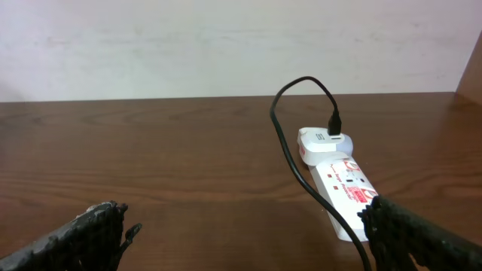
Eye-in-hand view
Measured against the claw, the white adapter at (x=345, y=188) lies right.
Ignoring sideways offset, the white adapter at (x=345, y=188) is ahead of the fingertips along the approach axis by 17 centimeters.
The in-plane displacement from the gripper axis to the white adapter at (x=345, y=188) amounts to 13 centimeters right and 11 centimeters down.
